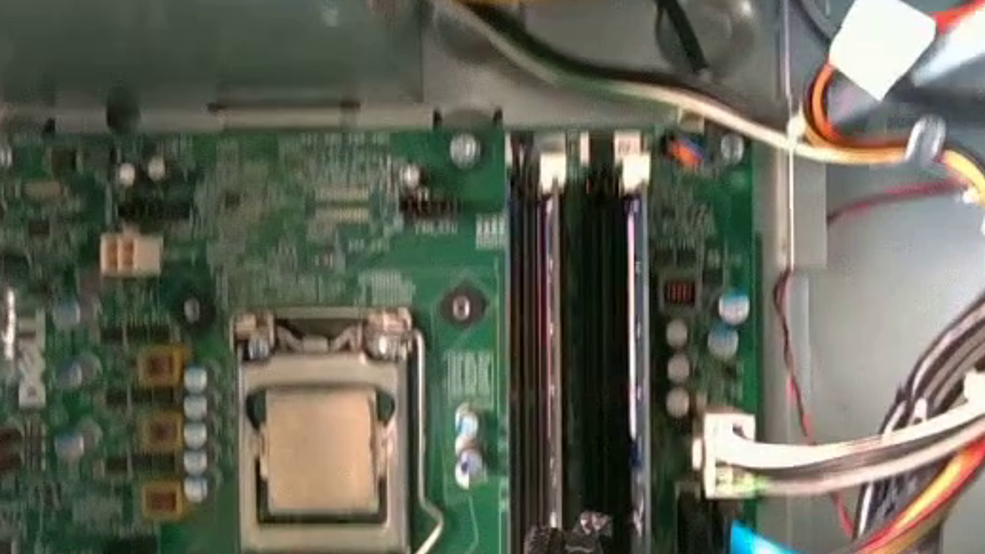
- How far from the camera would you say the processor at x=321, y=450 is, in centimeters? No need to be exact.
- 20 cm
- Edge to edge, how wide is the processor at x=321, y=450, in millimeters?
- 31 mm
